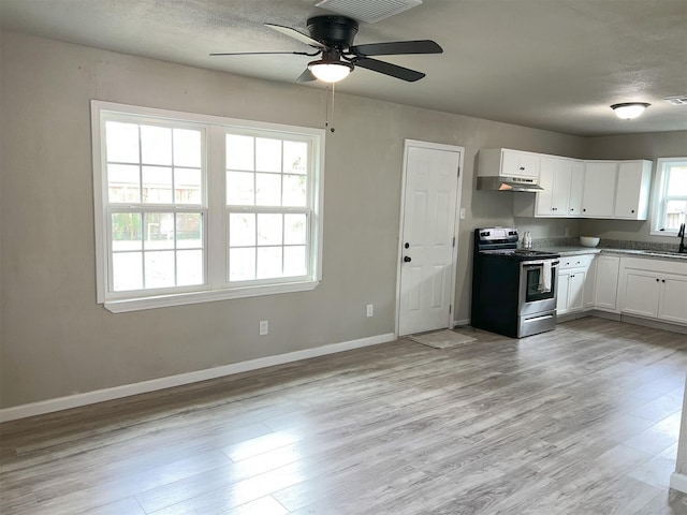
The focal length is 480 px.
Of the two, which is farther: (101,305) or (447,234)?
(447,234)

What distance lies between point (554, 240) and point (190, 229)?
524 cm

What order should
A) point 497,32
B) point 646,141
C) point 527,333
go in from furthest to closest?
point 646,141 > point 527,333 > point 497,32

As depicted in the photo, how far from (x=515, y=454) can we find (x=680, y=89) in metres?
3.17

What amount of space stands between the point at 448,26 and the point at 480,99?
2.07 m

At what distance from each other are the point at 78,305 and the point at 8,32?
1.75 m

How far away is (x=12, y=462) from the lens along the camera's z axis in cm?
267

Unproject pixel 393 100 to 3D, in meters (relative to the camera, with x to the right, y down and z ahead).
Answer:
(0.49, -1.53, 4.71)

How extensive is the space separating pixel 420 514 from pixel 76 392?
2482 millimetres

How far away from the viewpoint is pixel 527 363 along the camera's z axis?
4582 mm

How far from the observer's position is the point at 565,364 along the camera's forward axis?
4.58 meters

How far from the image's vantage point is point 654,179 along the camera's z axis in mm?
6438

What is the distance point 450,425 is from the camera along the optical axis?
10.7ft

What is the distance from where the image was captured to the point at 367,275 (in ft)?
16.0

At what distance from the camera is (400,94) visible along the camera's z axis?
4430 millimetres

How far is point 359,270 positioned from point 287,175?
120 centimetres

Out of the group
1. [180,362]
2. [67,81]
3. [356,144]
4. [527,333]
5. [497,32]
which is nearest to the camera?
[497,32]

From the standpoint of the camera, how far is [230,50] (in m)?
3.18

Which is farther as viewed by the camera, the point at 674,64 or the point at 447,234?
the point at 447,234

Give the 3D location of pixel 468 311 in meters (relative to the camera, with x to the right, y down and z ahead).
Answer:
(1.54, 0.67, 5.93)

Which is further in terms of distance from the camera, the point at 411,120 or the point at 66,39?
the point at 411,120

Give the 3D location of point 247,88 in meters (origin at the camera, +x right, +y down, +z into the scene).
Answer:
(-0.78, -1.37, 3.92)

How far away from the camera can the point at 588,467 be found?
9.12 ft
